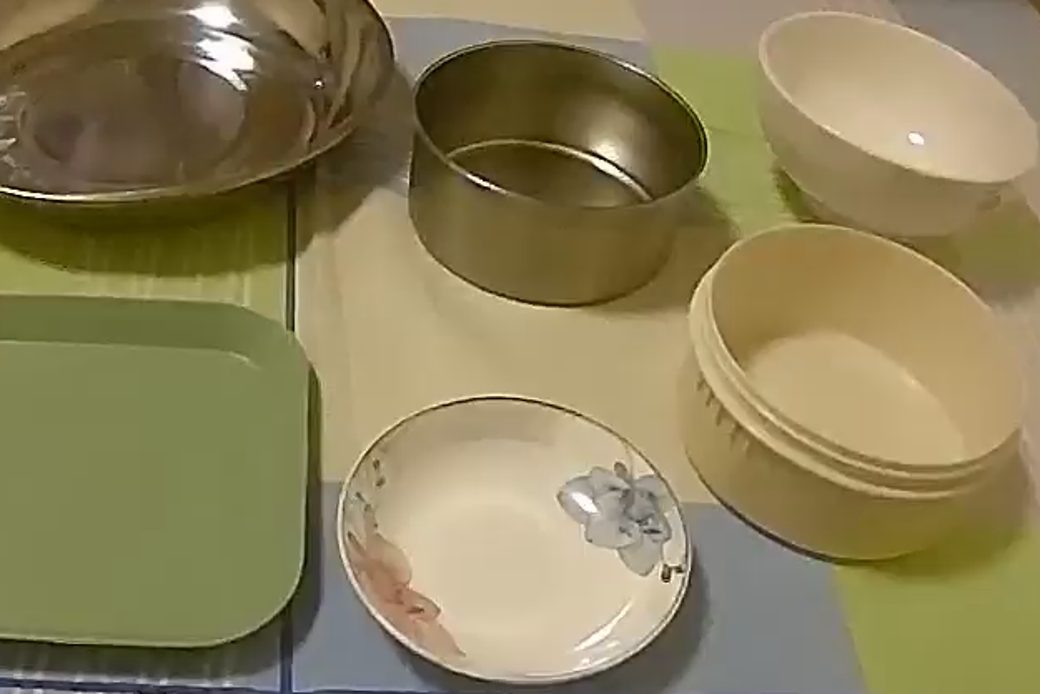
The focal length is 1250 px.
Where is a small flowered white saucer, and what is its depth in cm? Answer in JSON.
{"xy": [516, 536], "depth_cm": 37.9}
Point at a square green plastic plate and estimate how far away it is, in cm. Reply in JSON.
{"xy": [89, 475], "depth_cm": 37.7}
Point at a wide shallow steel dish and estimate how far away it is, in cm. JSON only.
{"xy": [138, 84], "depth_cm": 49.8}
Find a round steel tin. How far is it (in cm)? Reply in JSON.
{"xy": [558, 167], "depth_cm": 49.9}
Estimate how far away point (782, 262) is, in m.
0.43
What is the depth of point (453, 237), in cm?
44.1
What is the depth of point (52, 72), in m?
0.50
